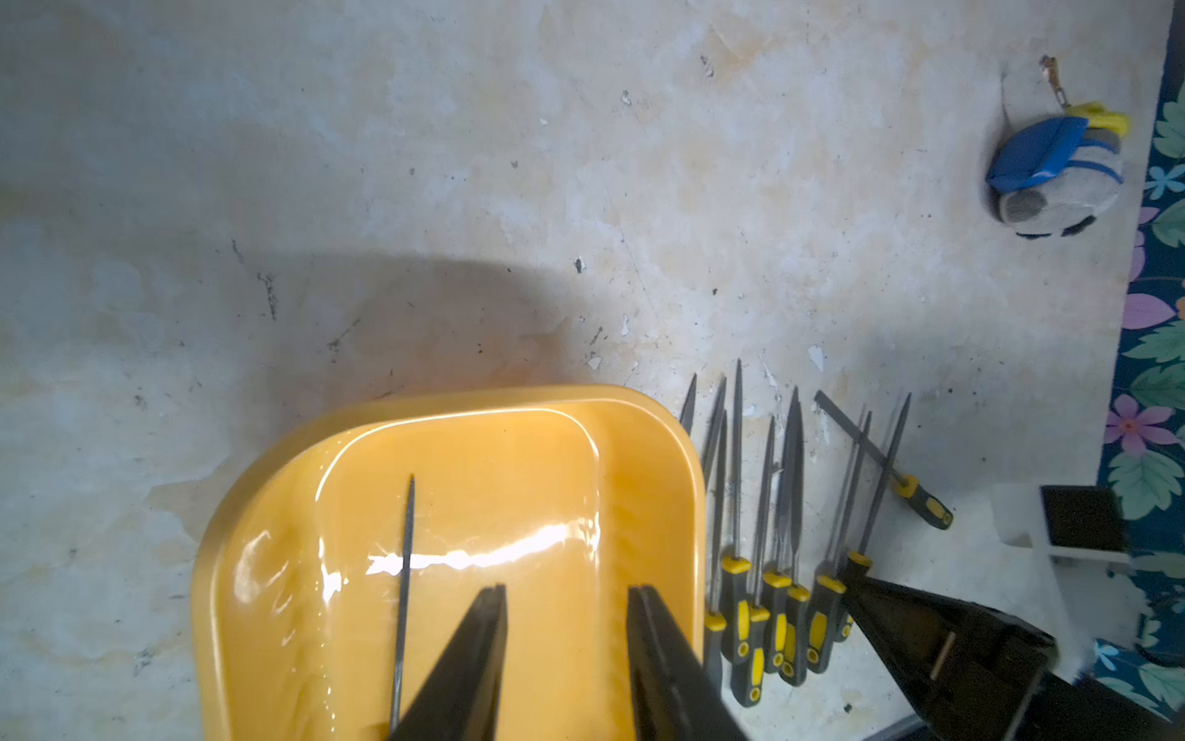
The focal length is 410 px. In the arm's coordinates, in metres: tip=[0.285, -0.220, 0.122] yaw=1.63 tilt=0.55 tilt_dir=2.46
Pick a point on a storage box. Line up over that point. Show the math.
Storage box: pixel (513, 448)
Spot straight below the gripper: (487, 467)
Error right in the image ≈ 0.013 m
Error up in the image ≈ 0.008 m
Image right, in the arm's axes = (cos(yaw), sin(yaw)) = (cos(1.63), sin(1.63)) = (-0.059, 0.998)
Image up, in the arm's axes = (-sin(yaw), cos(yaw)) = (-0.998, -0.059)
Move = error right · image right + error up · image up = 0.013 · (-0.059, 0.998) + 0.008 · (-0.998, -0.059) = (-0.009, 0.013) m
New position = tip + move = (0.285, -0.220) + (-0.009, 0.013) = (0.276, -0.207) m
Length of the move = √((-0.009)² + 0.013²) = 0.016 m
Lined up already (within 0.02 m)? 0.016 < 0.02, so yes
